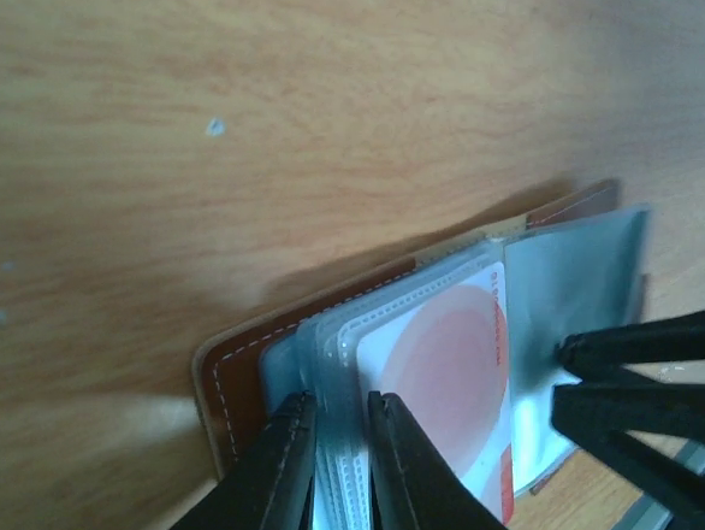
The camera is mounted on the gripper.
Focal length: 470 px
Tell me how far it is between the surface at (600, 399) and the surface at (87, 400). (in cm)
12.7
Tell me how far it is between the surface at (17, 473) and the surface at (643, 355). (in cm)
16.2
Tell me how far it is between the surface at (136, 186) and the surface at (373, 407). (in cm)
5.6
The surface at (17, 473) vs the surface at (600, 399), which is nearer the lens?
surface at (17, 473)
